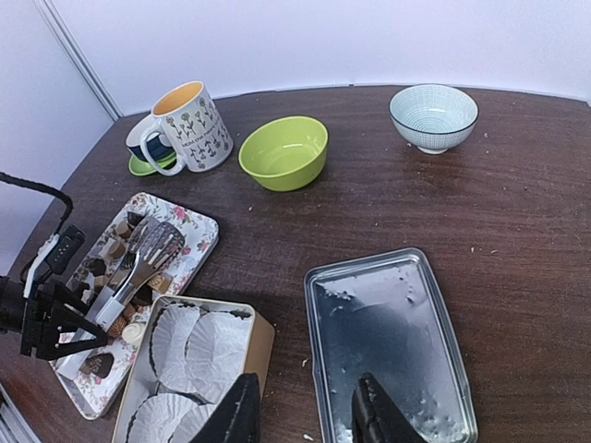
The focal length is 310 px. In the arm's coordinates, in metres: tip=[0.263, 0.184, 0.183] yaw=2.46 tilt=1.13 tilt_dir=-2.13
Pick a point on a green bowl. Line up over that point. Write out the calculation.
Green bowl: at (282, 154)
Where the gripper would land: (359, 417)
Error right in the image ≈ -0.068 m
Error up in the image ≈ 0.326 m
Image right, in the arm's axes = (cos(yaw), sin(yaw)) = (cos(2.46), sin(2.46)) = (-0.777, 0.630)
Image up, in the arm's axes = (-sin(yaw), cos(yaw)) = (-0.630, -0.777)
Move = error right · image right + error up · image up = -0.068 · (-0.777, 0.630) + 0.326 · (-0.630, -0.777) = (-0.153, -0.296) m
Goal = tip + move = (0.263, 0.184) + (-0.153, -0.296) = (0.110, -0.112) m
Length of the move = √((-0.153)² + (-0.296)²) = 0.333 m
Lined up to begin with (within 0.02 m)? 0.333 ≥ 0.02, so no
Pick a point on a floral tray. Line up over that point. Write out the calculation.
Floral tray: at (93, 392)
Where the gripper would land: (359, 417)
Error right in the image ≈ -0.307 m
Error up in the image ≈ 0.006 m
Image right, in the arm's axes = (cos(yaw), sin(yaw)) = (cos(2.46), sin(2.46)) = (-0.777, 0.630)
Image up, in the arm's axes = (-sin(yaw), cos(yaw)) = (-0.630, -0.777)
Move = error right · image right + error up · image up = -0.307 · (-0.777, 0.630) + 0.006 · (-0.630, -0.777) = (0.235, -0.198) m
Goal = tip + move = (0.263, 0.184) + (0.235, -0.198) = (0.498, -0.014) m
Length of the move = √(0.235² + (-0.198)²) = 0.307 m
Lined up to begin with (within 0.02 m)? 0.307 ≥ 0.02, so no
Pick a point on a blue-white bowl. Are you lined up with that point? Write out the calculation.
Blue-white bowl: at (434, 115)
Where the gripper would land: (359, 417)
Error right in the image ≈ 0.146 m
Error up in the image ≈ 0.328 m
Image right, in the arm's axes = (cos(yaw), sin(yaw)) = (cos(2.46), sin(2.46)) = (-0.777, 0.630)
Image up, in the arm's axes = (-sin(yaw), cos(yaw)) = (-0.630, -0.777)
Move = error right · image right + error up · image up = 0.146 · (-0.777, 0.630) + 0.328 · (-0.630, -0.777) = (-0.320, -0.163) m
Goal = tip + move = (0.263, 0.184) + (-0.320, -0.163) = (-0.057, 0.021) m
Length of the move = √((-0.320)² + (-0.163)²) = 0.359 m
Lined up (within 0.02 m)? 0.359 ≥ 0.02, so no
